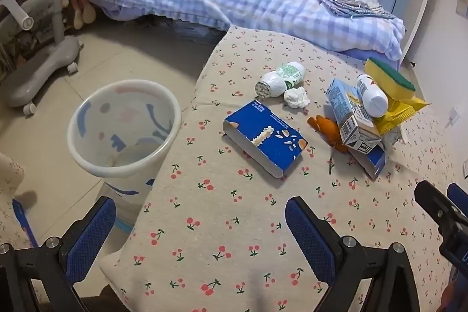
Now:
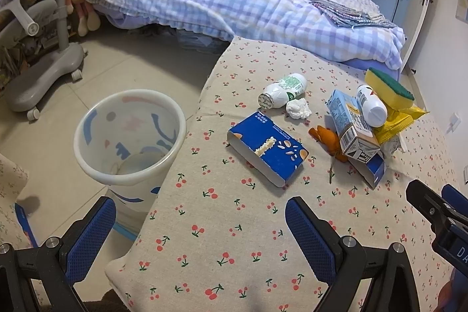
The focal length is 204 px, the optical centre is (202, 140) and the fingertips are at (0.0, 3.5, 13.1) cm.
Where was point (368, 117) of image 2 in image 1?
[369, 107]
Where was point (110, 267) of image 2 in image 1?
[105, 261]
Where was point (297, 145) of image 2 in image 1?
[296, 134]
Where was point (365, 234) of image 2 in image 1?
[365, 227]
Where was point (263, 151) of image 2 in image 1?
[260, 141]
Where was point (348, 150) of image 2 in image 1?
[348, 140]
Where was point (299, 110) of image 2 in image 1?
[297, 99]
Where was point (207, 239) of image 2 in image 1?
[202, 232]
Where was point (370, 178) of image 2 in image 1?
[370, 169]
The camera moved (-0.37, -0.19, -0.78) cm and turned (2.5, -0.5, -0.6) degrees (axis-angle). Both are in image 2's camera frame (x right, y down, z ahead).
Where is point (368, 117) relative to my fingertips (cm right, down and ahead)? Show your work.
Same point in image 1: (369, 107)
Lens distortion: too large to triangulate
Depth ≈ 19.7 cm
Right of the camera ≈ 21.3 cm
Down from the camera ≈ -2.9 cm
From the fingertips = (right, down, depth) - fingertips = (21.3, -2.9, 19.7) - (0.0, 3.5, 13.1) = (21.3, -6.4, 6.6) cm
Is that point where the fingertips would close? no
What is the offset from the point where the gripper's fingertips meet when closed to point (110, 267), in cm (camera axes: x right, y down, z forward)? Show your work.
Same point in image 1: (105, 261)
Lens distortion: too large to triangulate
Depth ≈ 17.2 cm
Right of the camera ≈ -9.9 cm
Down from the camera ≈ 13.6 cm
From the fingertips = (right, down, depth) - fingertips = (-9.9, 13.6, 17.2) - (0.0, 3.5, 13.1) = (-9.9, 10.1, 4.1) cm
Is that point where the fingertips would close? no
